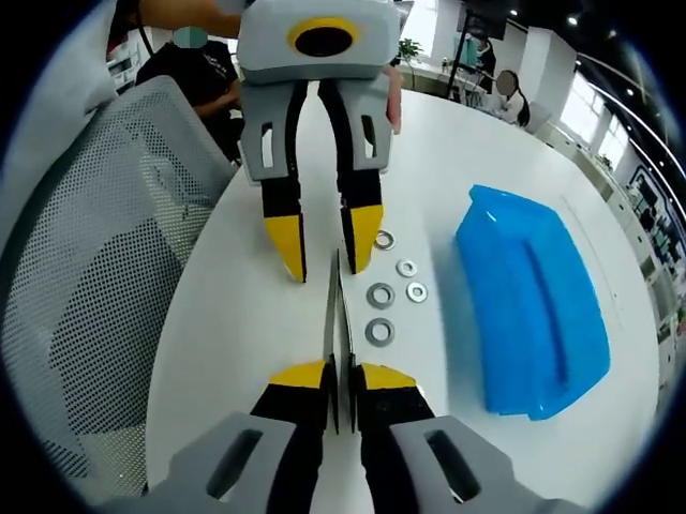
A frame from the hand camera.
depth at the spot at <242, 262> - 0.157 m.
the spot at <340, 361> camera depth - 0.124 m.
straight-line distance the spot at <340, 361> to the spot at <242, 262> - 0.099 m.
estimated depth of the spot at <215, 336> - 0.124 m.
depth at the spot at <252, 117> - 0.097 m.
